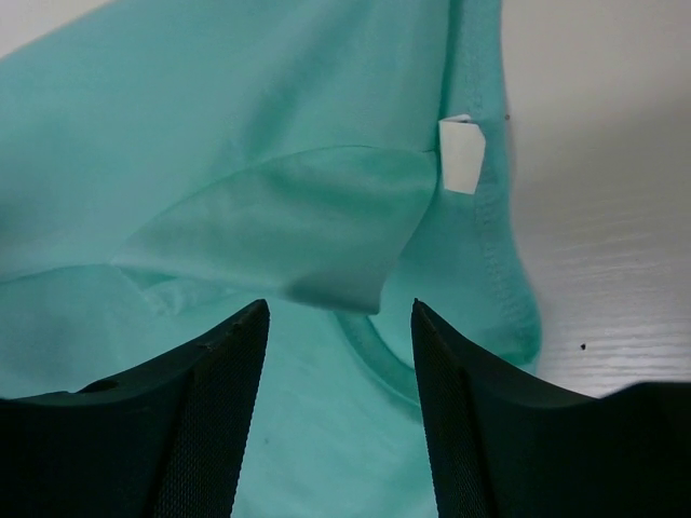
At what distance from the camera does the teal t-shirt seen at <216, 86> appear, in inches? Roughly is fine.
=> 8
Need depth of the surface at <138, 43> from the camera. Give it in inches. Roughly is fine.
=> 8
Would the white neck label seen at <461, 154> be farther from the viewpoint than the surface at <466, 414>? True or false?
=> True.
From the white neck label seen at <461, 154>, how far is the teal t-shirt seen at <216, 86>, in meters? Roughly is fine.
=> 0.12
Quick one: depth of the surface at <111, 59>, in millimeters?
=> 211
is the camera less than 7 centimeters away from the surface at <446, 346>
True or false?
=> False.
